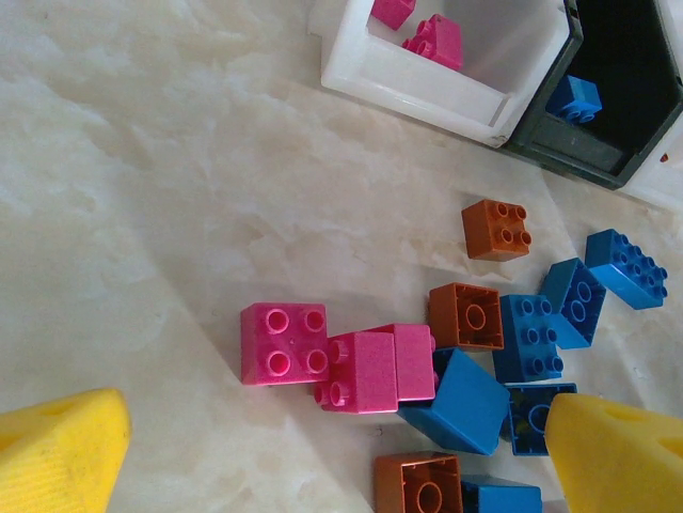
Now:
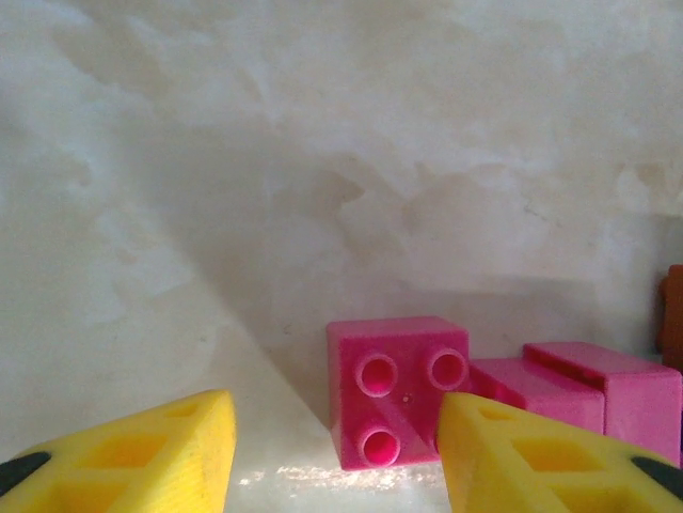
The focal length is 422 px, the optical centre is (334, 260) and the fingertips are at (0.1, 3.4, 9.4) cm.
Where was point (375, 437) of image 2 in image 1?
[275, 357]
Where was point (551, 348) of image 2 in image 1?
[370, 328]
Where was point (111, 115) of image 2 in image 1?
[113, 174]
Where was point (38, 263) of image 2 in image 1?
[49, 255]
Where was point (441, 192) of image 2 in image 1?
[307, 241]
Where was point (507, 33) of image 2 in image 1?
[340, 165]
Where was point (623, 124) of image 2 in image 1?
[400, 217]
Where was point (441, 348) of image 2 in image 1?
[311, 309]
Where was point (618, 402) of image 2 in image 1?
[400, 338]
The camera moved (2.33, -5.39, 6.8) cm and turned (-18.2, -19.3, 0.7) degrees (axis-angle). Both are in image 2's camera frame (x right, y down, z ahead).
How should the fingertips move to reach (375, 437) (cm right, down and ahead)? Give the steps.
Match in image 1: (275, 357)
Lens distortion: small
Corrected for the turn = (275, 357) rotated by (18.2, 19.3, -0.7) degrees = (420, 220)
Parallax in y = 220 - 437 = -217 px
Pixels from centre = 220 - 260 = -40 px
Depth = (focal length * move down - pixels from centre * move ahead) / parallax = (422 * (-5.39) - (-40) * 6.8) / (-217) = (-2274.58 - (-272)) / (-217) = -2002.58 / (-217) = 9.2 cm
Right of the camera = (x - centre x) * depth / focal length = (375 - 334) * 9.2 / 422 = 0.9 cm
Down from the camera = (y - centre y) * depth / focal length = (437 - 260) * 9.2 / 422 = 3.9 cm
Offset = (right, down, depth) - fingertips = (0.9, 3.9, 9.2) - (0.1, 3.4, 9.4) = (0.8, 0.5, -0.2) cm
Would the fingertips close on that exact spot? yes
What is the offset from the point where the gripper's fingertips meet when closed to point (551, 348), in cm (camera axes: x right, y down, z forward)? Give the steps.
Match in image 1: (370, 328)
Lens distortion: small
Corrected for the turn = (370, 328) rotated by (18.2, 19.3, -0.7) degrees = (525, 190)
Parallax in y = 190 - 348 = -158 px
Pixels from centre = 190 - 260 = -70 px
Depth = (focal length * move down - pixels from centre * move ahead) / parallax = (422 * (-5.39) - (-70) * 6.8) / (-158) = (-2274.58 - (-476)) / (-158) = -1798.58 / (-158) = 11.4 cm
Right of the camera = (x - centre x) * depth / focal length = (551 - 334) * 11.4 / 422 = 5.9 cm
Down from the camera = (y - centre y) * depth / focal length = (348 - 260) * 11.4 / 422 = 2.4 cm
Offset = (right, down, depth) - fingertips = (5.9, 2.4, 11.4) - (0.1, 3.4, 9.4) = (5.8, -1.0, 2.0) cm
Would the fingertips close on that exact spot? no
